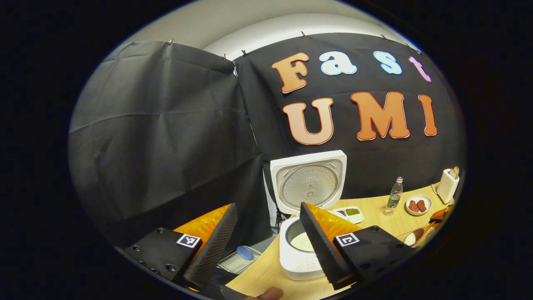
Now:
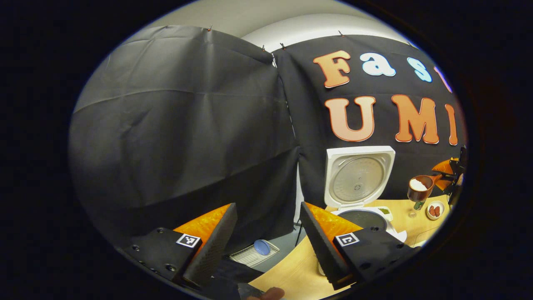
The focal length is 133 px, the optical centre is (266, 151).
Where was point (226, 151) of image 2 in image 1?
[184, 167]
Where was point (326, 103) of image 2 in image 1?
[284, 109]
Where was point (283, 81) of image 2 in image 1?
[243, 90]
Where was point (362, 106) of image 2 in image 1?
[320, 108]
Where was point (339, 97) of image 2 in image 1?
[296, 101]
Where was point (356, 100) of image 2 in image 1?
[313, 103]
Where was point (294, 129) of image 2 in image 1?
[255, 137]
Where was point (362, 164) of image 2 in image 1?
[309, 173]
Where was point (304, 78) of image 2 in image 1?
[262, 85]
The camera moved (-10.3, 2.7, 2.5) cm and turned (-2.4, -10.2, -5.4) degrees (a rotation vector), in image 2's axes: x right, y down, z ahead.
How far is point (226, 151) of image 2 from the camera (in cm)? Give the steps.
Same point in image 1: (184, 167)
Lens distortion: too large to triangulate
Depth ≈ 53.7 cm
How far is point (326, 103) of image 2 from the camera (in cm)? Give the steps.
Same point in image 1: (284, 109)
Lens distortion: too large to triangulate
Depth ≈ 77.6 cm
